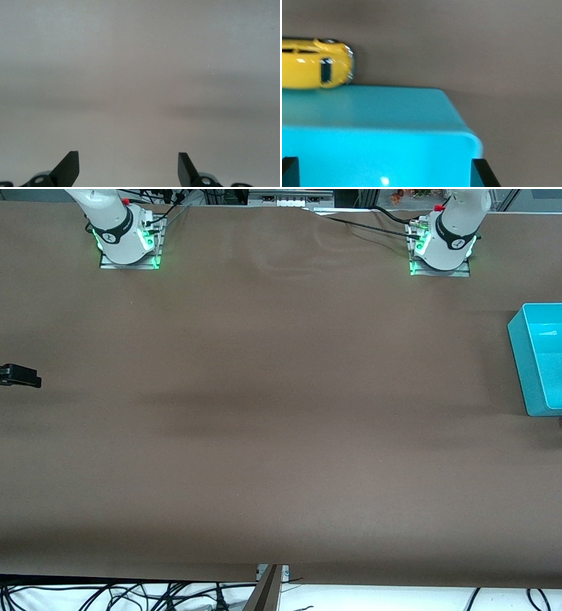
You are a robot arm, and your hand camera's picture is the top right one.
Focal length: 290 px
- how far is the car at pixel [295, 62] in front of gripper along the direction its pointing
Round it.
- Approx. 4in
- Can you see if the car at pixel [295, 62] is left of the fingertips? True or false?
- True
- For the car at pixel [295, 62], give the up-or-down offset from the gripper's boresight in the wrist image. Round it.
- Up by 2in
